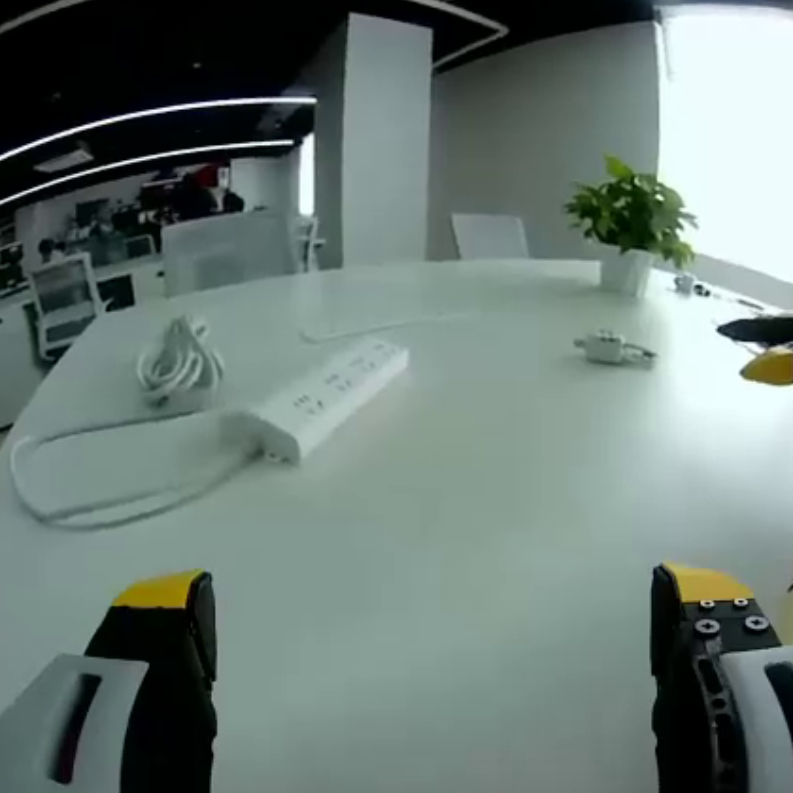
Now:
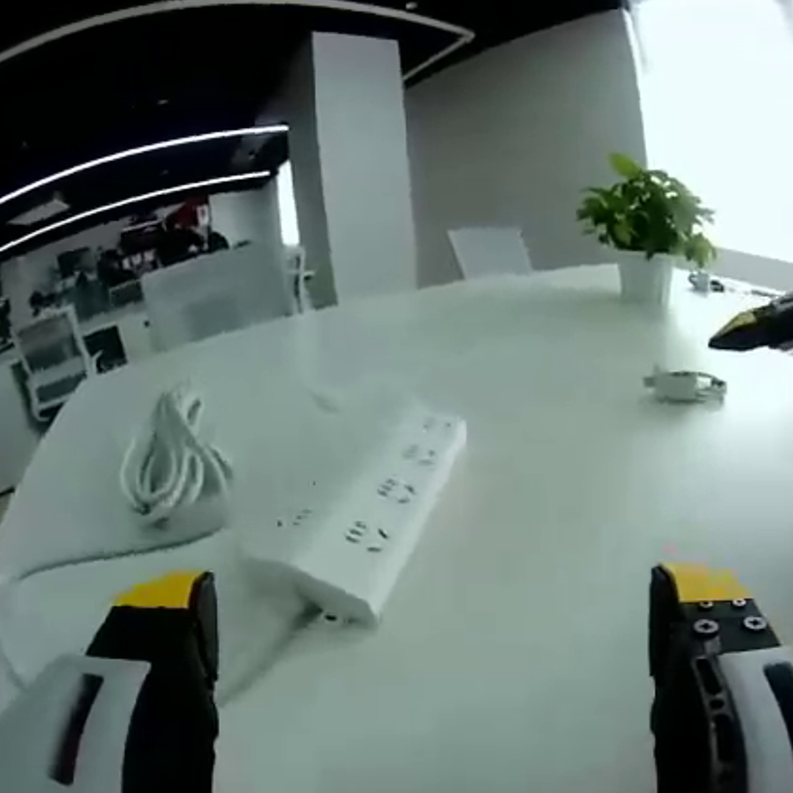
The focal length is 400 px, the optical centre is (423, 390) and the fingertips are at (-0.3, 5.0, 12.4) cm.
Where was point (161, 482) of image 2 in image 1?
[168, 371]
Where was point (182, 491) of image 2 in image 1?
[182, 378]
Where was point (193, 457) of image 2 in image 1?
[196, 358]
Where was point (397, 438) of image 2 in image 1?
[349, 353]
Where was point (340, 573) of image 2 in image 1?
[283, 421]
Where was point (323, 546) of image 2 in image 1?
[275, 405]
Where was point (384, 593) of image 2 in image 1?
[313, 442]
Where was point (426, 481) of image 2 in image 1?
[362, 380]
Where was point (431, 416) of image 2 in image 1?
[382, 344]
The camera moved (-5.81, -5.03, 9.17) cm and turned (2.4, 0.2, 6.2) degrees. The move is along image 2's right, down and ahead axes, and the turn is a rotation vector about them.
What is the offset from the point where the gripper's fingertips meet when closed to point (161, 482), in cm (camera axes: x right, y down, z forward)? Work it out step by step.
In image 1: (168, 371)
Lens distortion: too large to triangulate
Depth by eye ≈ 27.0 cm
Right of the camera ≈ -21.5 cm
Down from the camera ≈ 7.6 cm
From the fingertips = (right, down, depth) - fingertips = (-21.5, 7.6, 27.0) - (-0.3, 5.0, 12.4) = (-21.2, 2.6, 14.6) cm
Between the fingers? no
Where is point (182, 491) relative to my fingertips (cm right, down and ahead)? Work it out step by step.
In image 1: (182, 378)
Lens distortion: too large to triangulate
Depth by eye ≈ 25.9 cm
Right of the camera ≈ -18.5 cm
Down from the camera ≈ 7.8 cm
From the fingertips = (right, down, depth) - fingertips = (-18.5, 7.8, 25.9) - (-0.3, 5.0, 12.4) = (-18.2, 2.8, 13.5) cm
Between the fingers? no
